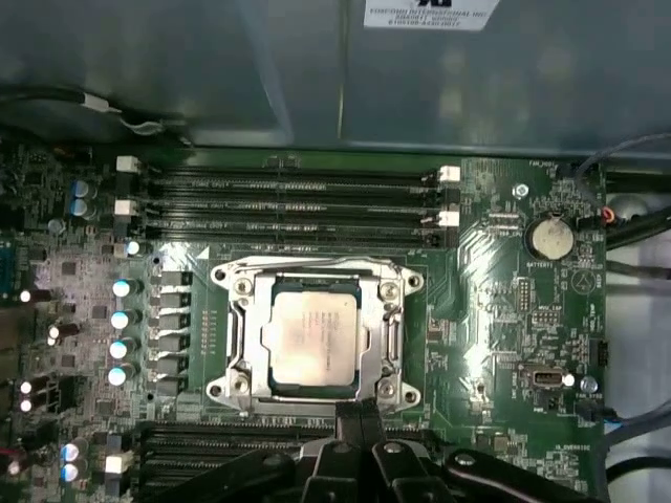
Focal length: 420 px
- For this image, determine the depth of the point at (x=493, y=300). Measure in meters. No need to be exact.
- 0.20 meters.
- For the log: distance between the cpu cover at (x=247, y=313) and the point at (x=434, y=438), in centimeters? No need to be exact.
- 11 centimeters.
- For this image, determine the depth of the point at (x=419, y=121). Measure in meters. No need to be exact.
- 0.17 meters.
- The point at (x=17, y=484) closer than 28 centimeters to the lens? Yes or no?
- Yes.
